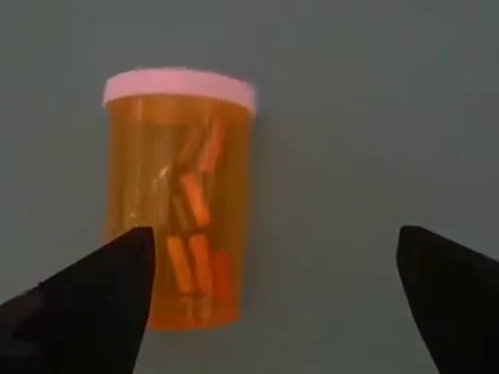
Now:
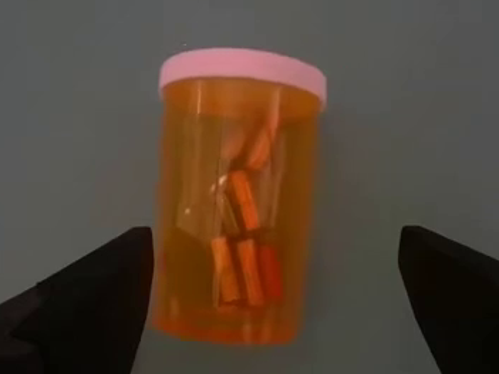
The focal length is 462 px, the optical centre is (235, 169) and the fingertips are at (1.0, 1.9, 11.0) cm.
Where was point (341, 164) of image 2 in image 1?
[270, 162]
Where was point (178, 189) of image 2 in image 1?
[123, 195]
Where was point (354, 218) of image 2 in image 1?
[285, 209]
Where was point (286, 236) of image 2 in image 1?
[227, 228]
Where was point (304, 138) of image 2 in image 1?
[239, 144]
